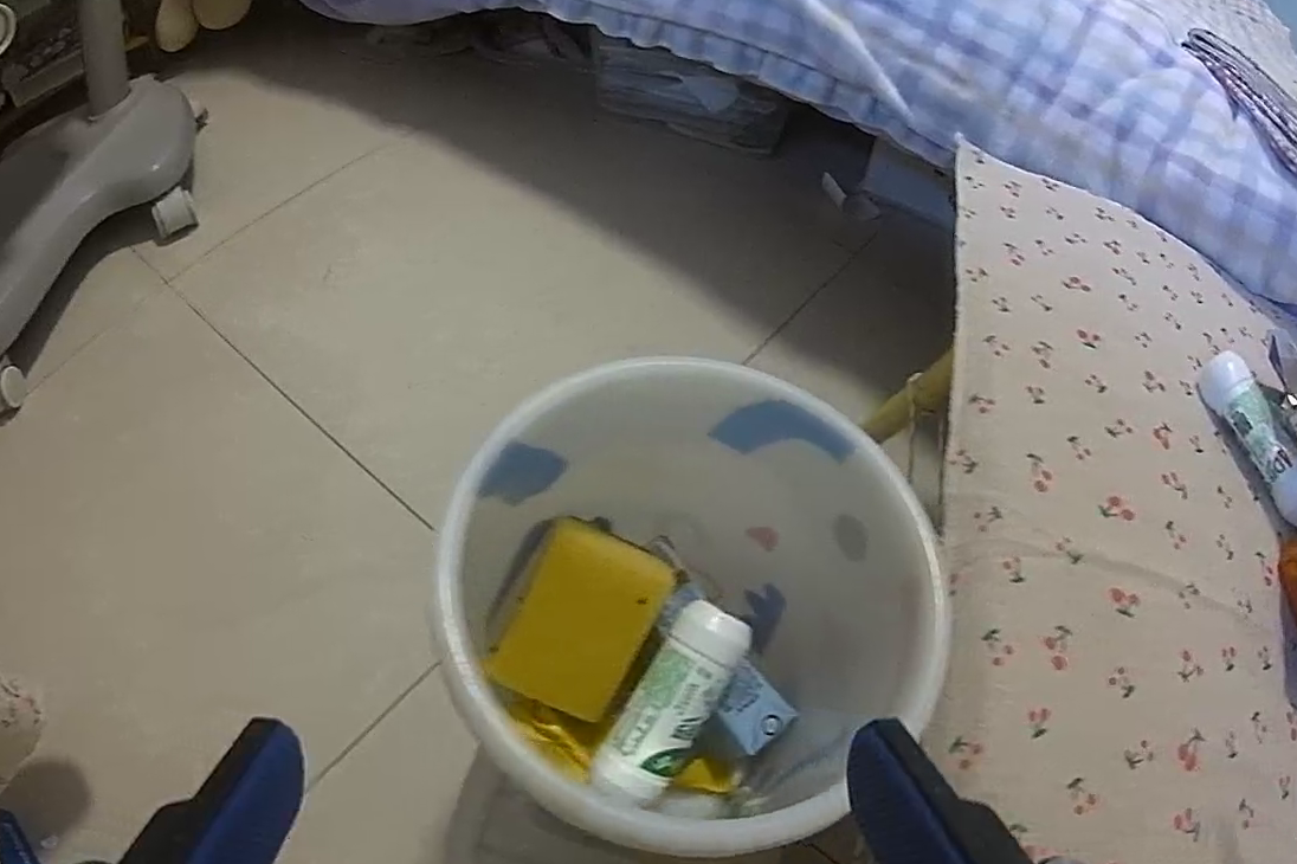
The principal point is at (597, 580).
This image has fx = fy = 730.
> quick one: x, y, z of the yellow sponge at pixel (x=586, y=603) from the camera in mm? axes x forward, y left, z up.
(328, -5, -31)
